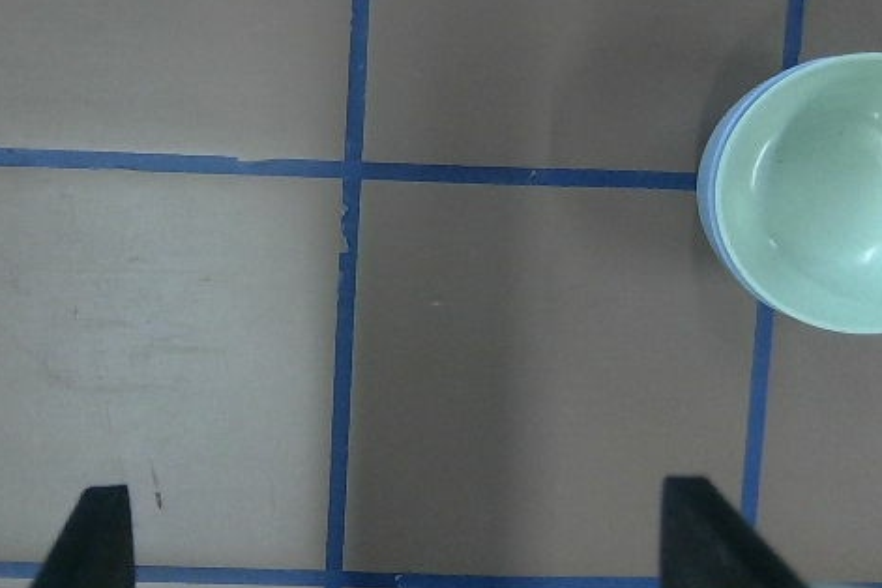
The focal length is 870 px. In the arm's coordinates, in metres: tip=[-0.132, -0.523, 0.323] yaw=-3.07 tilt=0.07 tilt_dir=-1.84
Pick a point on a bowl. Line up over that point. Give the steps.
Bowl: at (808, 176)
Where the gripper would land: (336, 265)
Gap right in the picture ~ 0.262 m
Gap up in the picture ~ 0.045 m
Picture right, in the arm's axes = (cos(yaw), sin(yaw)) = (cos(-3.07), sin(-3.07)) = (-0.997, -0.072)
Picture up, in the arm's axes = (-sin(yaw), cos(yaw)) = (0.072, -0.997)
Move = gap right * picture right + gap up * picture up = 0.262 * (-0.997, -0.072) + 0.045 * (0.072, -0.997) = (-0.258, -0.064) m
Goal = tip + move = (-0.132, -0.523) + (-0.258, -0.064) = (-0.390, -0.587) m
Length of the move = sqrt((-0.258)**2 + (-0.064)**2) = 0.266 m
Lined up already (within 0.02 m)? 0.266 >= 0.02, so no
